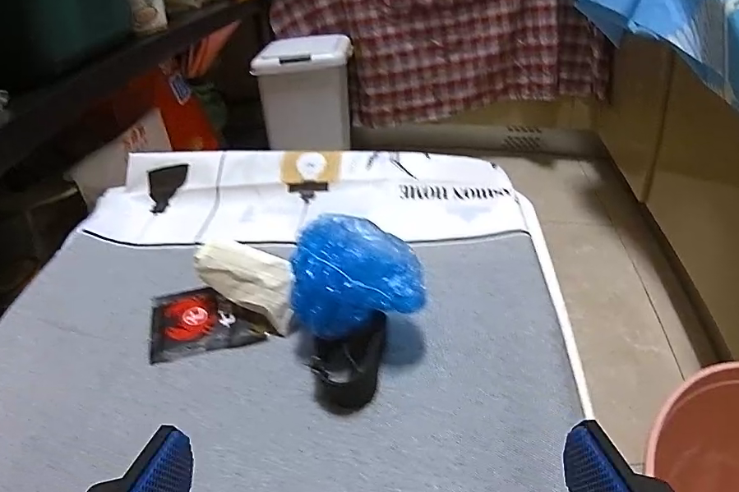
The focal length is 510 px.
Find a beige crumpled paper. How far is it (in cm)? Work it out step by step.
Location: (248, 273)
Endpoints: (233, 303), (267, 252)
Span in pixels = √((267 - 233)² + (303 - 252)²) = 61 px
True span ≈ 4.4 cm
Depth = focal length · true span / span in pixels = 510 · 4.4 / 61 = 36.8 cm
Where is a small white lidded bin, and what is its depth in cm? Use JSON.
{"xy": [303, 89], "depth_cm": 95.7}
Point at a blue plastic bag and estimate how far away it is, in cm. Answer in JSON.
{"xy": [356, 273], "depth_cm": 30.1}
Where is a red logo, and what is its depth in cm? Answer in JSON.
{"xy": [200, 322], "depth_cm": 35.4}
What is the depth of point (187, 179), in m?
0.50
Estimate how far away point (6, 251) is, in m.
0.52
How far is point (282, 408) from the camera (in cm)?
29.9
